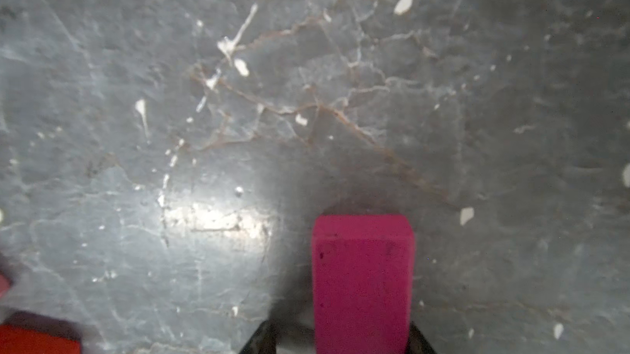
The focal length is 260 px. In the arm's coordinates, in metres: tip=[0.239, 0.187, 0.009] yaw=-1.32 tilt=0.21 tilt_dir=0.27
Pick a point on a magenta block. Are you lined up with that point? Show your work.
Magenta block: at (361, 295)
Where the gripper would land: (343, 334)
Gap right in the image ≈ 0.005 m
Gap up in the image ≈ 0.026 m
Image right, in the arm's axes = (cos(yaw), sin(yaw)) = (cos(-1.32), sin(-1.32)) = (0.248, -0.969)
Image up, in the arm's axes = (-sin(yaw), cos(yaw)) = (0.969, 0.248)
Move = gap right × image right + gap up × image up = 0.005 × (0.248, -0.969) + 0.026 × (0.969, 0.248) = (0.026, 0.002) m
Goal = tip + move = (0.239, 0.187) + (0.026, 0.002) = (0.265, 0.189) m
Length of the move = √(0.026² + 0.002²) = 0.026 m
Lined up (within 0.02 m)? 0.026 ≥ 0.02, so no
